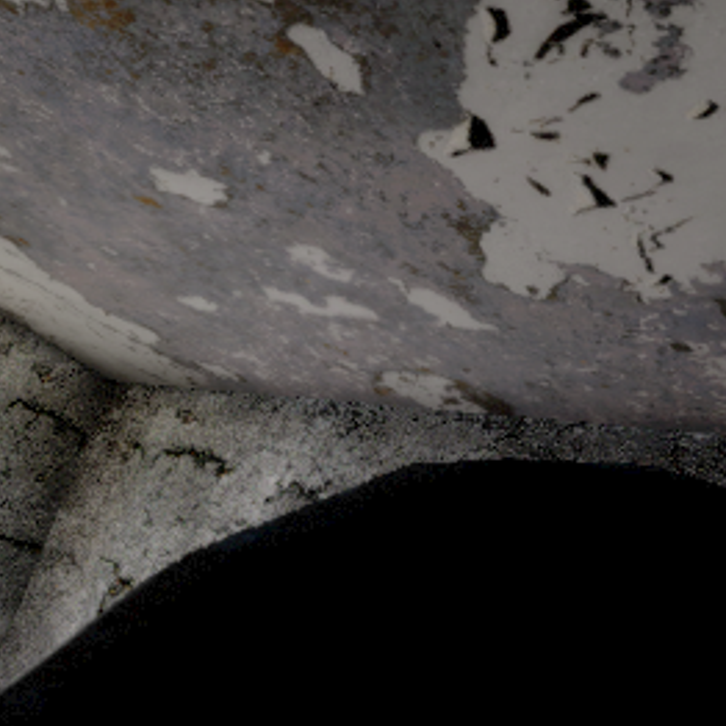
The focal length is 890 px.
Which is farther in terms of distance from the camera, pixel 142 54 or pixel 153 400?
pixel 153 400

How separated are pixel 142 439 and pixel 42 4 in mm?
4975

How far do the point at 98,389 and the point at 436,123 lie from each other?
579cm

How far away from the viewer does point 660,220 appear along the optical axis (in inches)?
133

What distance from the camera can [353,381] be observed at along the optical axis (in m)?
6.00

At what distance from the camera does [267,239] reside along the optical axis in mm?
4392

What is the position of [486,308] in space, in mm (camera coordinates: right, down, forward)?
(516, -223, 4404)

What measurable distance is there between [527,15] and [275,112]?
3.42 ft

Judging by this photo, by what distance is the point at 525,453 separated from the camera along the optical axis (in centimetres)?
551

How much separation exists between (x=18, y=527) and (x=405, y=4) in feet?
20.7

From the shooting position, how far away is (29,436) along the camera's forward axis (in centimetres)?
760

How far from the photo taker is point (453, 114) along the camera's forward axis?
10.3 feet

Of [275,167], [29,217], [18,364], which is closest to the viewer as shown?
[275,167]

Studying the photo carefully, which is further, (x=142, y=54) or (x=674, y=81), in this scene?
(x=142, y=54)

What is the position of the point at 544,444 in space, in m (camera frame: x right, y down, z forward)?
(0.98, 0.51, 5.47)

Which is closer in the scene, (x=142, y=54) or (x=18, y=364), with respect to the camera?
(x=142, y=54)

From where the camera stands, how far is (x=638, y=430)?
521 cm

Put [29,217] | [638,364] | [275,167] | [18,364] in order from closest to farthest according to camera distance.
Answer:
[275,167] → [638,364] → [29,217] → [18,364]

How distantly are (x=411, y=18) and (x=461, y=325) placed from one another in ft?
6.88

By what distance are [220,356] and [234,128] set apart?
3.05 meters

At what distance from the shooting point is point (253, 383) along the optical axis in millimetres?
6829

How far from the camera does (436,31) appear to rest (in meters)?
2.79

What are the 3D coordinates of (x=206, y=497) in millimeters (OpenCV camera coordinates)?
(-1254, 1075, 6827)
